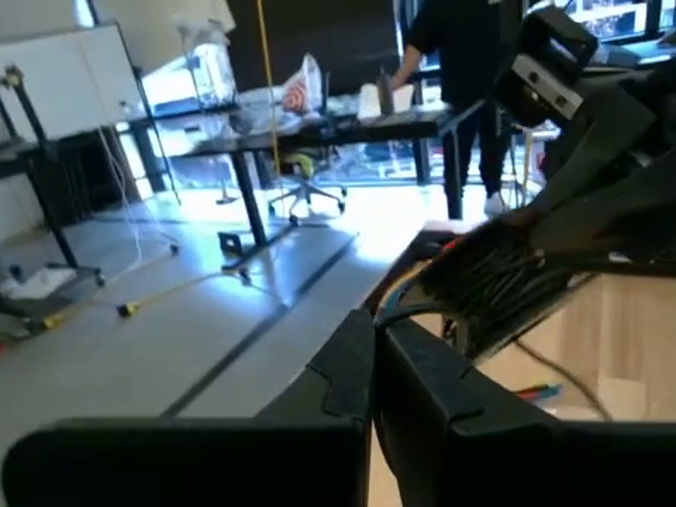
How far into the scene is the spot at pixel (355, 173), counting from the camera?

approximately 3915 millimetres

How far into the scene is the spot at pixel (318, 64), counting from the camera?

approximately 3472 millimetres

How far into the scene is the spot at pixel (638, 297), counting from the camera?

approximately 583 millimetres

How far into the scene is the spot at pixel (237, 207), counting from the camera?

approximately 4183 millimetres

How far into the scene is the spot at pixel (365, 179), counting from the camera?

approximately 3916 millimetres

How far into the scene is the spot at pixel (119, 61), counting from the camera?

approximately 3978 millimetres

